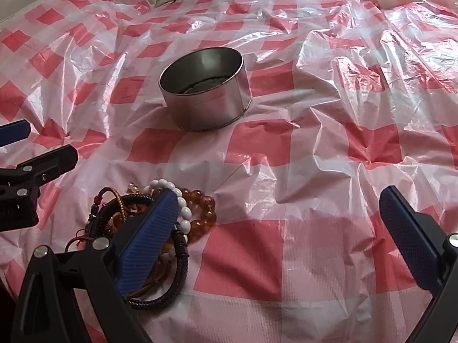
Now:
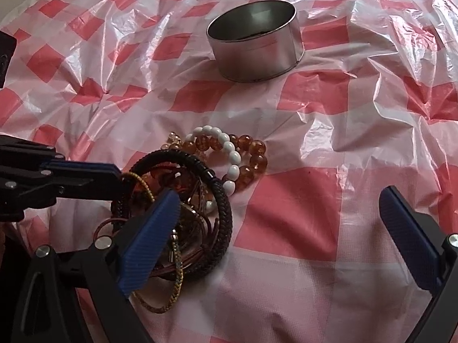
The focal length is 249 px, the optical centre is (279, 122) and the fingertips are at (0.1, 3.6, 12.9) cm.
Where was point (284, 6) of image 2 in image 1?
[232, 53]
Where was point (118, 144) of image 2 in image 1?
[82, 194]
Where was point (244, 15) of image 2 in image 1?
[194, 62]
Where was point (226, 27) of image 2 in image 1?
[177, 76]
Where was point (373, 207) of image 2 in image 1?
[312, 253]
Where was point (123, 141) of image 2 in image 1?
[86, 191]
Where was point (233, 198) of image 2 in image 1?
[188, 246]
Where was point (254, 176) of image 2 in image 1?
[205, 229]
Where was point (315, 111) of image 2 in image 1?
[260, 163]
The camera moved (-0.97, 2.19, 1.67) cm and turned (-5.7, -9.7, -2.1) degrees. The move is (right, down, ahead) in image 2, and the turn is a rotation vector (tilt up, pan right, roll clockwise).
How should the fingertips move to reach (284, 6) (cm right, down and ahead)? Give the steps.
In image 1: (232, 53)
Lens distortion: too large to triangulate
Estimated depth ≈ 25.7 cm
Right of the camera ≈ 0.6 cm
Down from the camera ≈ -12.9 cm
From the fingertips = (right, down, depth) − fingertips = (0.6, -12.9, 25.7) − (0.1, 3.6, 12.9) = (0.5, -16.5, 12.8) cm
Would the fingertips close on that exact spot? no
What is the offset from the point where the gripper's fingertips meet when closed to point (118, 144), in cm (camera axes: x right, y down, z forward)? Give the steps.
In image 1: (82, 194)
Lens distortion: too large to triangulate
Estimated depth ≈ 18.8 cm
Right of the camera ≈ -14.3 cm
Down from the camera ≈ 2.0 cm
From the fingertips = (right, down, depth) − fingertips = (-14.3, 2.0, 18.8) − (0.1, 3.6, 12.9) = (-14.4, -1.6, 5.9) cm
Would the fingertips close on that exact spot? no
